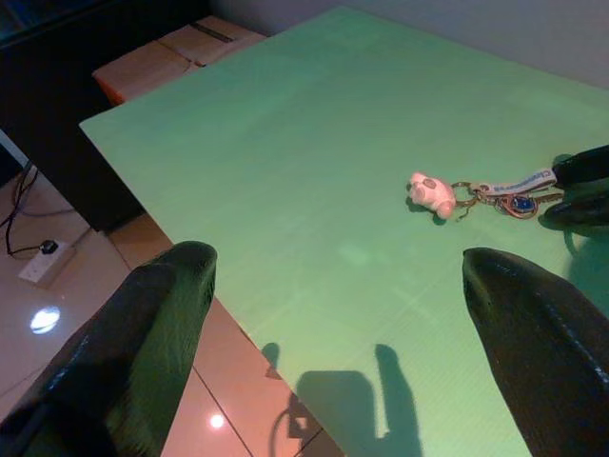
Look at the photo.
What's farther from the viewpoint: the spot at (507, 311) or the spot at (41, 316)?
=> the spot at (41, 316)
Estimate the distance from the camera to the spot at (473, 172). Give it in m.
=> 0.365 m
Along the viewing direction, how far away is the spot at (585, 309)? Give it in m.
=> 0.067 m
